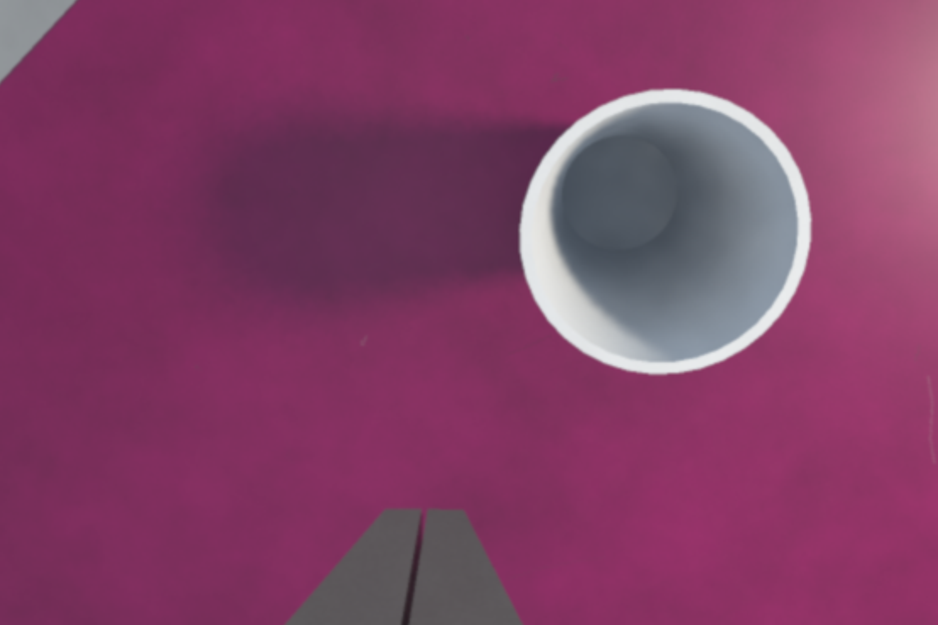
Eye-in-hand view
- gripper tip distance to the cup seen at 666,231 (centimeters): 19.3
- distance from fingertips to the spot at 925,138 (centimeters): 26.0
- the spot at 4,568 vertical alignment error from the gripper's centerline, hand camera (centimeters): 14.4 down
